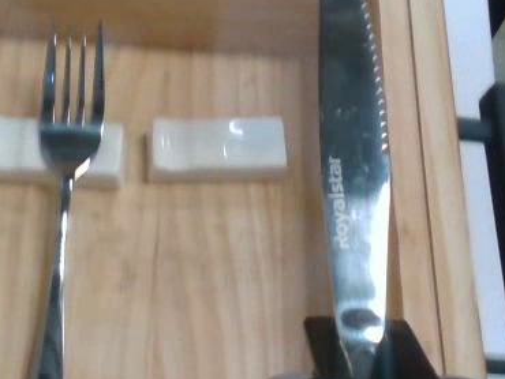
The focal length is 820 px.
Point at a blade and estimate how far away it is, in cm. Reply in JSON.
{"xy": [354, 157], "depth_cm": 17.9}
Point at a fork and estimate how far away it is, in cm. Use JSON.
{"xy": [68, 142], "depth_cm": 41.8}
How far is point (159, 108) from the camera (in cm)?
45.8
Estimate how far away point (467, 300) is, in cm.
33.9
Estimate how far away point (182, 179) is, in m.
0.435
